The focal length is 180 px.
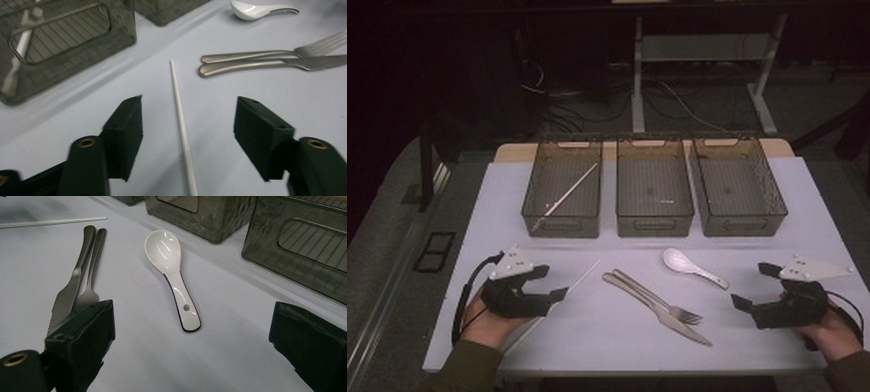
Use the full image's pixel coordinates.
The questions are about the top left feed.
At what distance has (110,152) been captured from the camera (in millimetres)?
70

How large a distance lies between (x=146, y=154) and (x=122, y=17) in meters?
0.143

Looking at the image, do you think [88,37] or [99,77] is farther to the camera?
[88,37]

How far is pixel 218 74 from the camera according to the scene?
208mm

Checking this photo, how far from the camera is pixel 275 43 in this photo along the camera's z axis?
0.249 m

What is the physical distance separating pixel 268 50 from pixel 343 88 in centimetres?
9.6

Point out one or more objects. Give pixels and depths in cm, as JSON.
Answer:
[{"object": "metal fork", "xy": [262, 53], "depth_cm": 22.9}, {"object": "white chopstick", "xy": [180, 118], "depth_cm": 17.3}]

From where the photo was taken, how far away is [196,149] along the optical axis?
0.158 meters

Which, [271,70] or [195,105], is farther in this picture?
[271,70]

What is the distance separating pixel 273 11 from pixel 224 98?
0.194 meters

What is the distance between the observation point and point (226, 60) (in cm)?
22.0

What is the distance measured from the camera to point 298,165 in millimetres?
63

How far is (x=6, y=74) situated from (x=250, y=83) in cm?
23.3

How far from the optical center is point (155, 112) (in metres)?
0.176

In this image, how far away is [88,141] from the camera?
6.8cm

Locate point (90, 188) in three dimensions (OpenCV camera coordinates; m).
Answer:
(-0.022, 0.024, 0.048)

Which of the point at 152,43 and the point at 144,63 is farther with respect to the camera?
the point at 152,43

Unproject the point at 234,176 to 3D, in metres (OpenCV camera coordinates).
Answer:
(0.051, 0.065, 0.148)
